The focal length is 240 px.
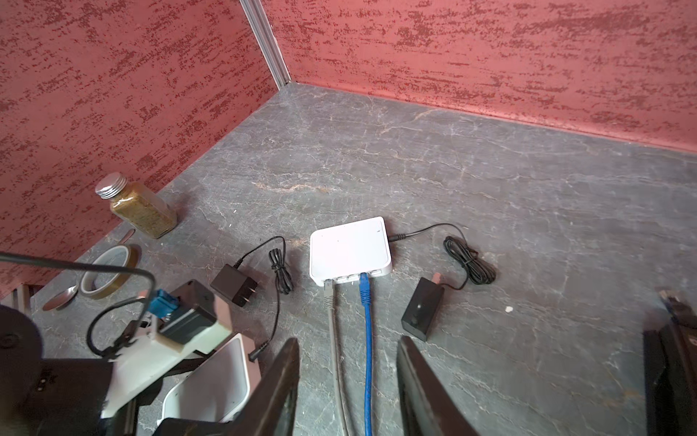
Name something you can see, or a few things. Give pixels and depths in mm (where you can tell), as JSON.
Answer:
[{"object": "grey plug", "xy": [329, 289], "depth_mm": 299}, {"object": "switch", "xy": [349, 247], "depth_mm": 316}, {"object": "cables", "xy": [367, 376]}, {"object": "table", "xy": [529, 189], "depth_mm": 323}]

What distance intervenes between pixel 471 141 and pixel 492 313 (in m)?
0.255

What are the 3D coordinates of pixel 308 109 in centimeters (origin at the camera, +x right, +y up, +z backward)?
(-8.6, 22.9, -59.0)

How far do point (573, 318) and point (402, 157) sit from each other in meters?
0.284

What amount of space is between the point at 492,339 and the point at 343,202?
0.249 m

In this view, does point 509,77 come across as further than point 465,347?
Yes

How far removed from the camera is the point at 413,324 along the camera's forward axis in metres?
0.235

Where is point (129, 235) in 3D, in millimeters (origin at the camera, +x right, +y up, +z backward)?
(-423, -44, -482)

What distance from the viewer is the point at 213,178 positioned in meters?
0.523

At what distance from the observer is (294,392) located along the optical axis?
0.087 metres

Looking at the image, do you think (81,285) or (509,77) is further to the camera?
(81,285)

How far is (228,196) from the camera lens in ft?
1.563

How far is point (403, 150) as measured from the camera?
16.76 inches

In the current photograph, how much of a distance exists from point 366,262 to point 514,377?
171mm

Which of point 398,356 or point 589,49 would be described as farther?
point 589,49

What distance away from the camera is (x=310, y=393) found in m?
0.254

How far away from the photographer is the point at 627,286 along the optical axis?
9.38 inches

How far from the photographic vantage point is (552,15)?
30.7cm
